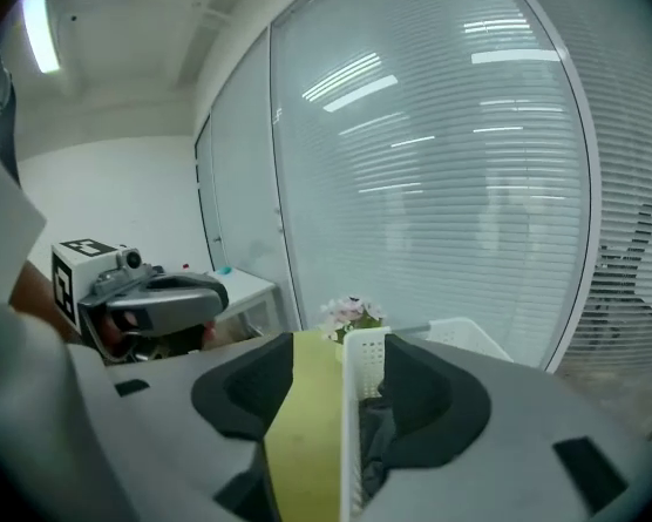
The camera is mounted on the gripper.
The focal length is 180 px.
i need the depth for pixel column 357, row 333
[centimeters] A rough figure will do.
It's roughly 32 cm from the lens.
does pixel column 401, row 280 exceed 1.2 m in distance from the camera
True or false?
False
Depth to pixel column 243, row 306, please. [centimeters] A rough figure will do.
It's roughly 92 cm from the lens.
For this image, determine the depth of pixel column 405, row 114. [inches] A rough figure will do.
15 in from the camera.
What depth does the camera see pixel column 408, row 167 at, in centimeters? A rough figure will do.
About 42 cm.
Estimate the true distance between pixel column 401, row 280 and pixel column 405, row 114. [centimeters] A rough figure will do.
About 51 cm.
